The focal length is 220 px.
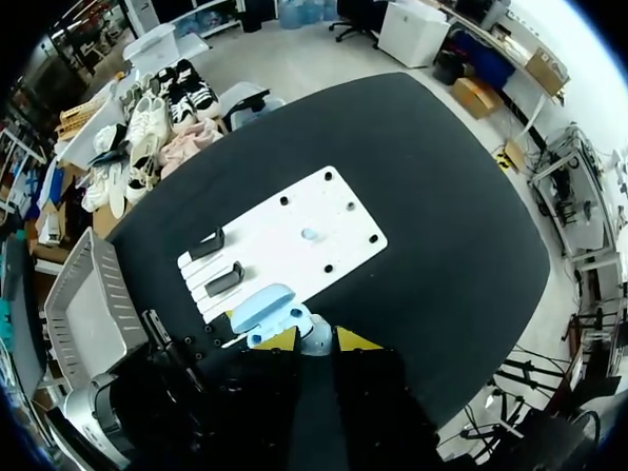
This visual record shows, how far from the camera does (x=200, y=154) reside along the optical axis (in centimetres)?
37.0

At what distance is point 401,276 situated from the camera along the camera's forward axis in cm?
31.9

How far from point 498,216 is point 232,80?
2011 mm

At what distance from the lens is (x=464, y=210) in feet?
1.149

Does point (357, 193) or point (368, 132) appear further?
point (368, 132)

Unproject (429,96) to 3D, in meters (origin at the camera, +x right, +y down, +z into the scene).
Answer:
(0.290, -0.359, 0.430)

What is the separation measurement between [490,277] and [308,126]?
0.452 m

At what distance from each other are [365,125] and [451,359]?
18.12 inches

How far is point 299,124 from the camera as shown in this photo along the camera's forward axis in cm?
38.5

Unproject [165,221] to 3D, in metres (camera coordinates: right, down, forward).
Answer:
(-0.266, -0.027, 0.336)

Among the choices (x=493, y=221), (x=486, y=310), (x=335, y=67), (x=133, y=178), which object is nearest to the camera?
(x=486, y=310)

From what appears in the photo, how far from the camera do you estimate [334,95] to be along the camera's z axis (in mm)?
411

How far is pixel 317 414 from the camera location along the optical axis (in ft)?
0.858

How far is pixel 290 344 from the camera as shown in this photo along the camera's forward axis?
0.089 m

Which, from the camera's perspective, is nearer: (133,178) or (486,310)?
(486,310)

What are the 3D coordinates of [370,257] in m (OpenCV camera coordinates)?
(0.084, 0.033, 0.324)

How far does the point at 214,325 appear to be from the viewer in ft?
0.463

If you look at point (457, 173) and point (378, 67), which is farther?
point (378, 67)

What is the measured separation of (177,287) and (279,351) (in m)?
0.310

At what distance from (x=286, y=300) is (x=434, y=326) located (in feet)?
0.939

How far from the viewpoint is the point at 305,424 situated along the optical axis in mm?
256

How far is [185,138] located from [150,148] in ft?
0.587

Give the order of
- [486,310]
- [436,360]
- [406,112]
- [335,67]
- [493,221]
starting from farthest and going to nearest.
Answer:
[335,67], [406,112], [493,221], [486,310], [436,360]
